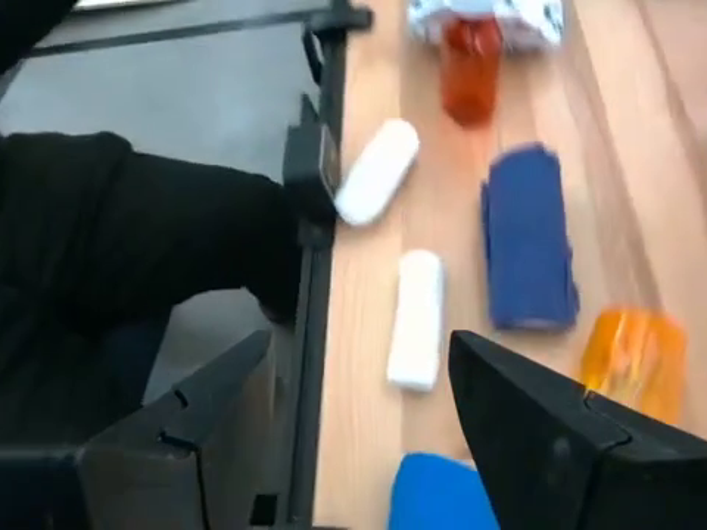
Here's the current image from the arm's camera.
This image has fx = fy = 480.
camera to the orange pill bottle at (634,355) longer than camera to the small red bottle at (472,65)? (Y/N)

N

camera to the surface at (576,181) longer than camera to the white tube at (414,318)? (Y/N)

Y

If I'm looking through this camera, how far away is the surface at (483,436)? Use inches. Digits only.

3.6

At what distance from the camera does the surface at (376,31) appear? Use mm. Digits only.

422

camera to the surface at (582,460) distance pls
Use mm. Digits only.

64

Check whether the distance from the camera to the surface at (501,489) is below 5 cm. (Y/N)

N

